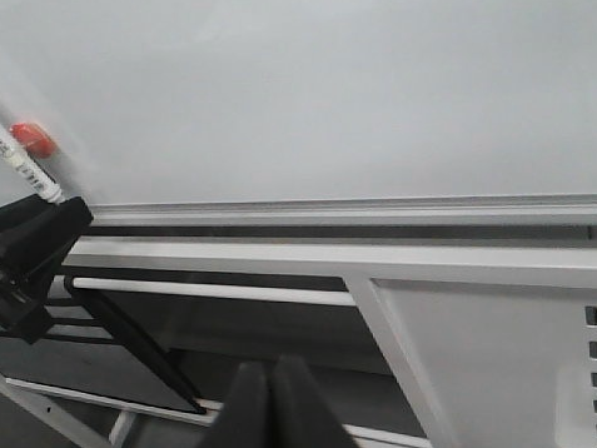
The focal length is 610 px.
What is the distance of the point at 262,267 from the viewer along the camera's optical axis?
1.402 feet

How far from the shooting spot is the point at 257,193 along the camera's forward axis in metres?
0.372

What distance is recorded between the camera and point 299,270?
415mm

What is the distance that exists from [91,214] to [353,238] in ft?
0.621

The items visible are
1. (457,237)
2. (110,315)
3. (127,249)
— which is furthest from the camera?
(110,315)

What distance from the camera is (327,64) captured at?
284 millimetres

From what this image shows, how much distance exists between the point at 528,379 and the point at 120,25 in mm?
376

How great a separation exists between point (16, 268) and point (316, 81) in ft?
0.734

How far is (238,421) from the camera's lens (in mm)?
88

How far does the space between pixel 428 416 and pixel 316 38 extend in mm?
399

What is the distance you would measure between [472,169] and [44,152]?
0.273m

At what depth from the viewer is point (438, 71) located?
0.888 feet

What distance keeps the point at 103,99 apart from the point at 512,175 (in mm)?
224

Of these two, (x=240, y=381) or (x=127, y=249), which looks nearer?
(x=240, y=381)

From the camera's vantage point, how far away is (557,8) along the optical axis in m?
0.235

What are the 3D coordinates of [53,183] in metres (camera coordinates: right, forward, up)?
(-0.166, 0.412, 0.028)

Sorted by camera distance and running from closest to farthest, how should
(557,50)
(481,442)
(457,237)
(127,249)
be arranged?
1. (557,50)
2. (457,237)
3. (127,249)
4. (481,442)

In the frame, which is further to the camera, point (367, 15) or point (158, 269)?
point (158, 269)

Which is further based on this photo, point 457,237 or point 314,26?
point 457,237

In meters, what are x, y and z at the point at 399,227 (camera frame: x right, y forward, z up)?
(0.062, 0.376, -0.002)

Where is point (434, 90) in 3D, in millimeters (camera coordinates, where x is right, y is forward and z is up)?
(61, 278, 59)

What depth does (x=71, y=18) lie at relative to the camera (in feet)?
1.008

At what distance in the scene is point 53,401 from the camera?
123.6 cm
